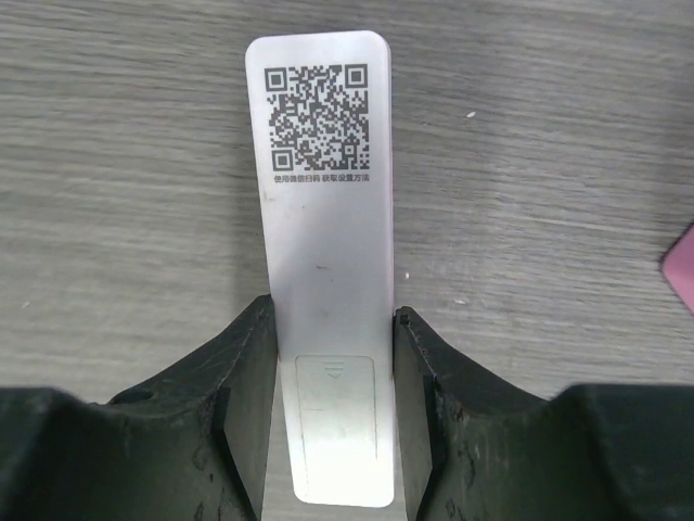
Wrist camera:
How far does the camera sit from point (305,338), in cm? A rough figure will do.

I'd say 14 cm.

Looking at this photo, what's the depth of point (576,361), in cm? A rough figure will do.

It's about 18 cm away.

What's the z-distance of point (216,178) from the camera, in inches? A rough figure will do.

I'd estimate 6 in.

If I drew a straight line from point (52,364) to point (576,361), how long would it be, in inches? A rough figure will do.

About 8 in.

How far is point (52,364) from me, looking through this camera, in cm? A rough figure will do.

Roughly 17 cm from the viewpoint.

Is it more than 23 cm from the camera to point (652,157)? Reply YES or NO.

NO

